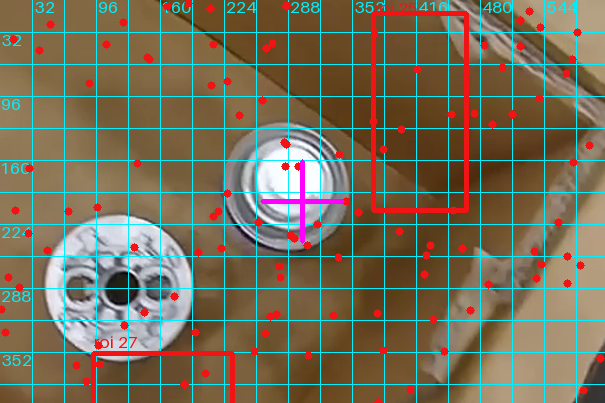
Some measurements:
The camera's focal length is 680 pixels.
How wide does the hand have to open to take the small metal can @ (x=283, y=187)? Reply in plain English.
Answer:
I'd estimate 5.4 cm.
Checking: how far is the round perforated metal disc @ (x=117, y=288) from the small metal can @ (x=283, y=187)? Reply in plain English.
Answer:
It's about 8.1 cm.
